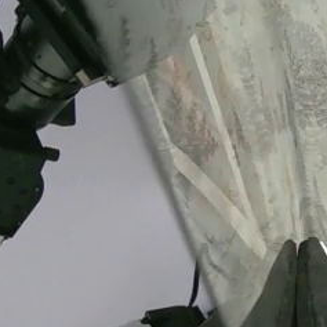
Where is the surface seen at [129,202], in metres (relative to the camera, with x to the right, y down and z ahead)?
(-0.048, 0.060, 0.964)

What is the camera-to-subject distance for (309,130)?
302 mm

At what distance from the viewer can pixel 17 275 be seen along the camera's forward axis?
3.128 feet

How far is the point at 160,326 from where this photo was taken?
693mm

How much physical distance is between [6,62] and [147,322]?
1.255 ft

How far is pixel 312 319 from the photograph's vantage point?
87 millimetres

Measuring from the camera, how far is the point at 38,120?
0.445 meters

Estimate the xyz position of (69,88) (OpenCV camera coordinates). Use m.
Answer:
(-0.058, -0.048, 0.413)

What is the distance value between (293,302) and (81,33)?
304mm

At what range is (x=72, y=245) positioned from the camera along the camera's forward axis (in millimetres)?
962

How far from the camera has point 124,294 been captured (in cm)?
102.9

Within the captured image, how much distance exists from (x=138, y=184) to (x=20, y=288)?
23.4 centimetres

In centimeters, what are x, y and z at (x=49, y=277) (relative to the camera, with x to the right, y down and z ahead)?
(-16.8, 17.6, 97.2)

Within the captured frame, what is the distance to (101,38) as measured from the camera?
1.229ft

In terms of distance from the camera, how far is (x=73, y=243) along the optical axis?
96.3 centimetres
